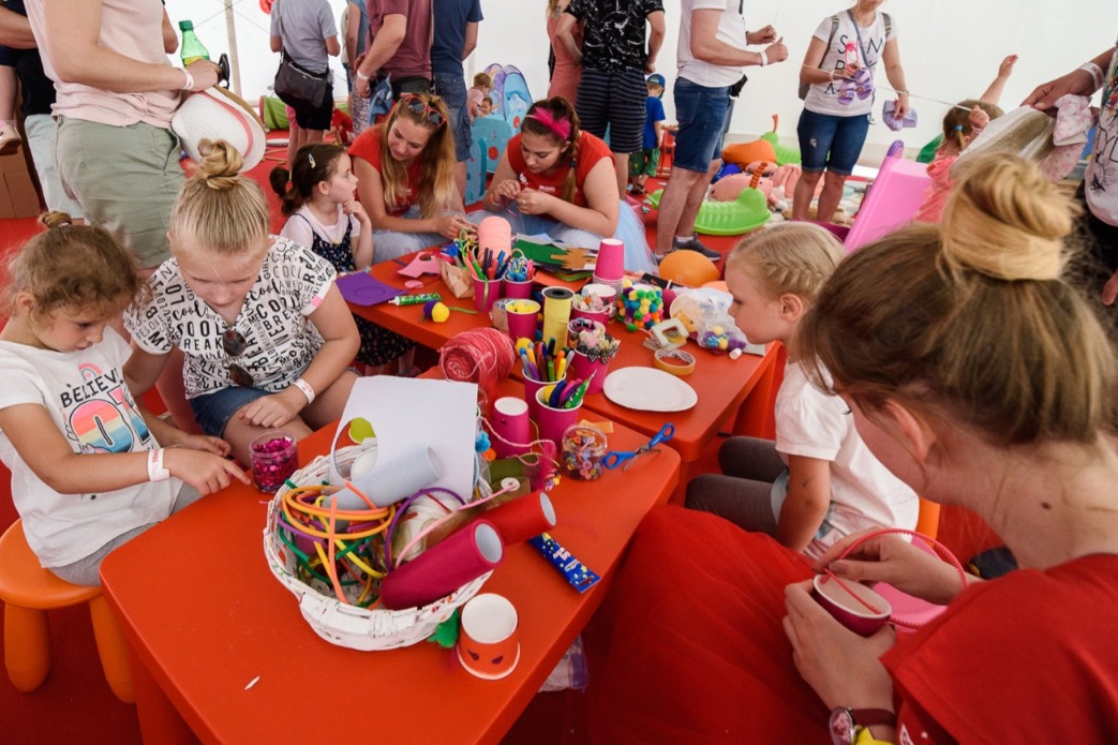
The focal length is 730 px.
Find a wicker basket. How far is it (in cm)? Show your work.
Location: (352, 615)
Endpoints: (272, 503), (415, 642)
Size in the image = √((415 − 272)² + (642 − 503)²) = 199 px
Real size ≈ 24.3 cm
Distance from the camera = focal length × real size ÷ size in the image = 730 × 24.3 ÷ 199 = 89.1 cm
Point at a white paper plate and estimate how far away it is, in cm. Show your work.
Location: (650, 390)
Endpoints: (604, 382), (697, 398)
Size in the image = √((697 − 604)² + (398 − 382)²) = 94 px
Real size ≈ 20.0 cm
Distance from the camera = focal length × real size ÷ size in the image = 730 × 20.0 ÷ 94 = 155.3 cm
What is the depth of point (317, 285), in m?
1.80
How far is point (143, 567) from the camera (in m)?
1.07
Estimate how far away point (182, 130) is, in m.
1.78
